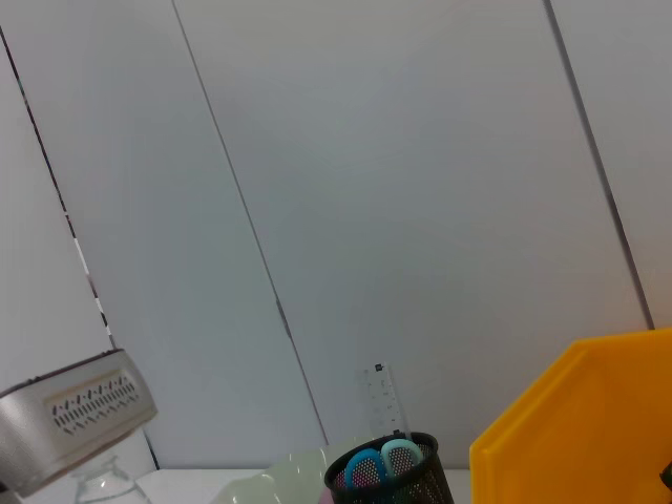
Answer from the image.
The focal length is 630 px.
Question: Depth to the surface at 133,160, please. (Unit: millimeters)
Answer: 862 mm, roughly.

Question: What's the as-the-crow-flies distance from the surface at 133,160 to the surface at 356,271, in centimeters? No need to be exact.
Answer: About 39 cm apart.

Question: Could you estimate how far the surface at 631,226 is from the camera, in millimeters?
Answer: I'd estimate 482 mm.

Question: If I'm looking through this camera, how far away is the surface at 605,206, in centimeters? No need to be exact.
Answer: Around 49 cm.

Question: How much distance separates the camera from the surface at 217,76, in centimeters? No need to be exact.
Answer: Roughly 72 cm.

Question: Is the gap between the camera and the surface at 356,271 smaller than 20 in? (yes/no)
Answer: no

